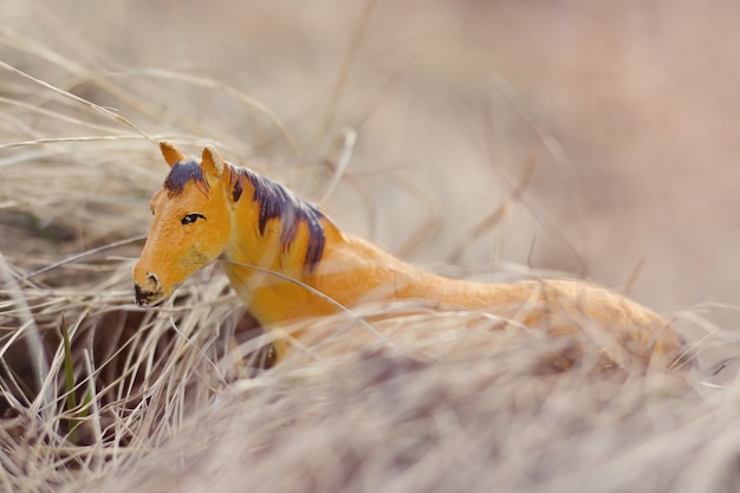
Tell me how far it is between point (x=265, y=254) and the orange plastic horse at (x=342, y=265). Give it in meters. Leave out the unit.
0.016
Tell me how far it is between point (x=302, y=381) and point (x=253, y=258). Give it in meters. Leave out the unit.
0.026
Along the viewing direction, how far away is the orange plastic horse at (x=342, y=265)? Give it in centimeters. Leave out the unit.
25.0
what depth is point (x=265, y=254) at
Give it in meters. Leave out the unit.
0.245
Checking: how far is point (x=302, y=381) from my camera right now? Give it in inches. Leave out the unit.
9.4
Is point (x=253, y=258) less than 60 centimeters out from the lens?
Yes.
